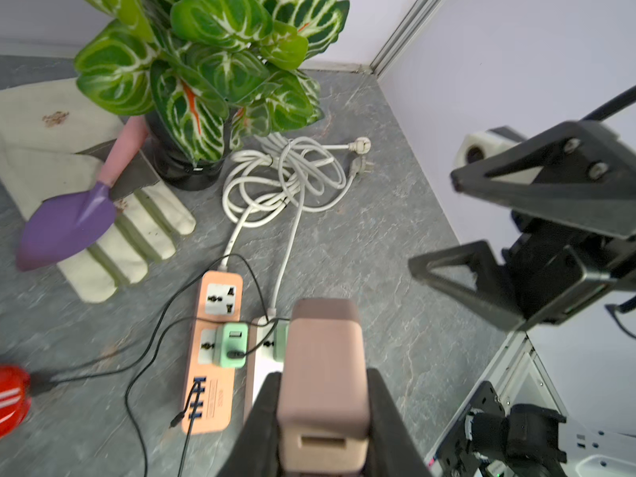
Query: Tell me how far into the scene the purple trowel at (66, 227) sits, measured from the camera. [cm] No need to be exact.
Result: 29
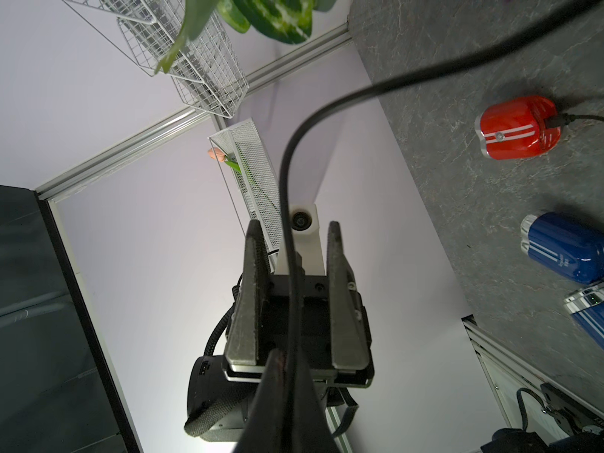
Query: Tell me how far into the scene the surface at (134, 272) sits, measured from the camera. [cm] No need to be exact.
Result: 70
